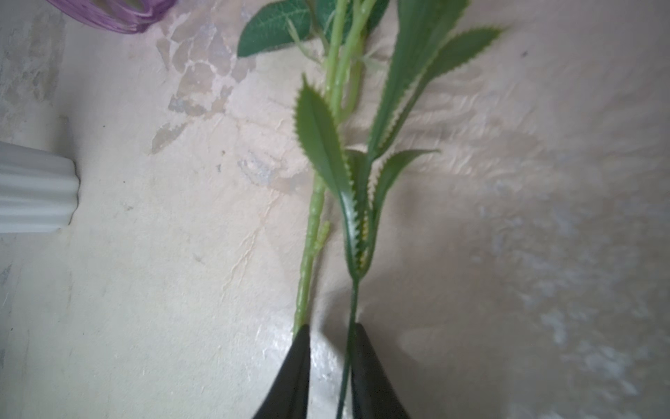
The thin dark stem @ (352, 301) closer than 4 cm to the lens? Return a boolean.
False
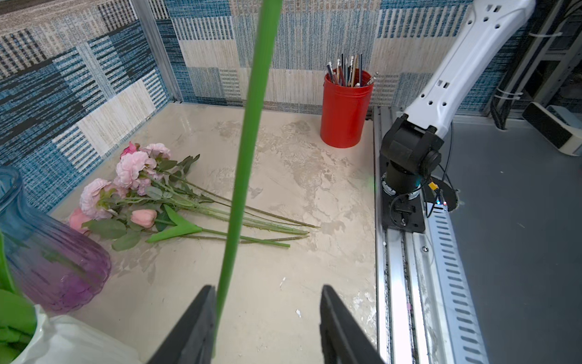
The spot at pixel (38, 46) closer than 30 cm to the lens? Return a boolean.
False
